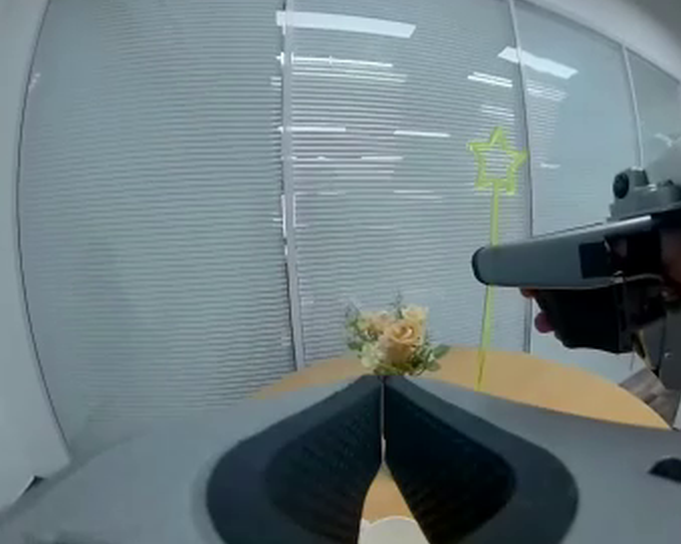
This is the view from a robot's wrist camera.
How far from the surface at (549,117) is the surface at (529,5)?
26.8 inches.
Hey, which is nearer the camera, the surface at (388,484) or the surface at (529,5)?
The surface at (388,484).
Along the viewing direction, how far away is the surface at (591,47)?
45.5 inches.
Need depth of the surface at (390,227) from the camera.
44.2 inches.
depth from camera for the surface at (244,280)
42.1 inches.
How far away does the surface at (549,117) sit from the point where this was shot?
45.9 inches.
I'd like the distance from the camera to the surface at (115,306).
39.6 inches.
